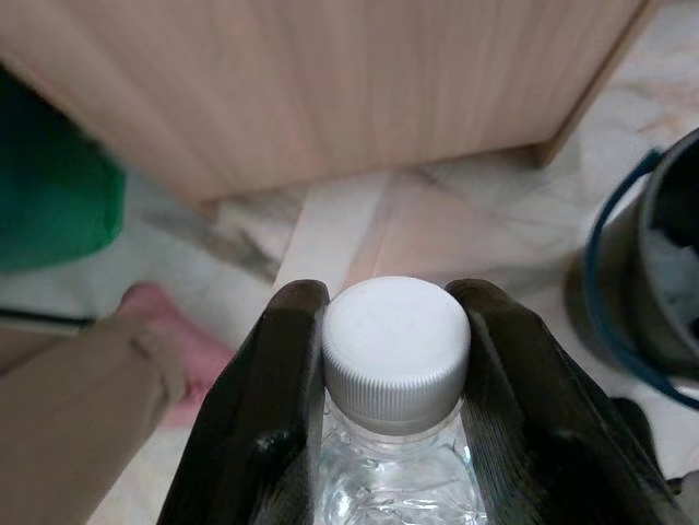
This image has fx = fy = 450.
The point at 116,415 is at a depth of 40.0cm.
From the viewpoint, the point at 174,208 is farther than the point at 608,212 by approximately 34.3cm.
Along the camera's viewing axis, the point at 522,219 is 70.7cm out.
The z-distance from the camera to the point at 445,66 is 46.7cm.
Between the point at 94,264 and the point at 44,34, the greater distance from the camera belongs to the point at 94,264.
